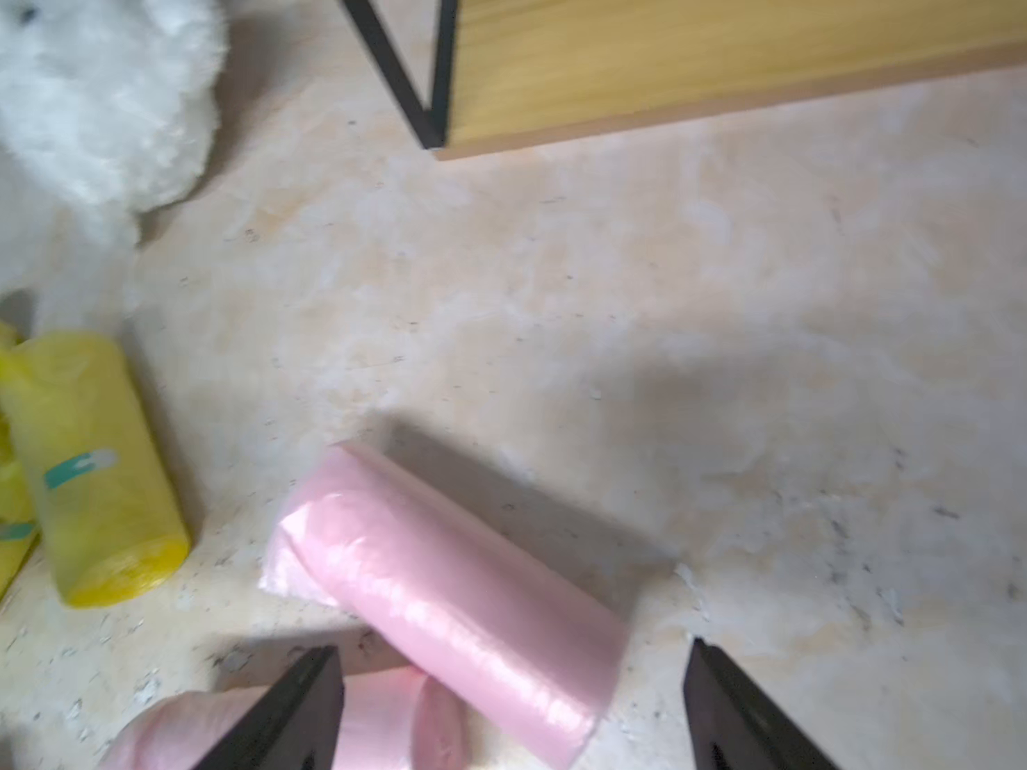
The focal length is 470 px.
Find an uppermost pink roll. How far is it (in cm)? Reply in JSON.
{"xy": [378, 548], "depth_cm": 16.9}
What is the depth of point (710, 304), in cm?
19.9
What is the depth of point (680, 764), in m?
0.166
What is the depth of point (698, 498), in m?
0.184
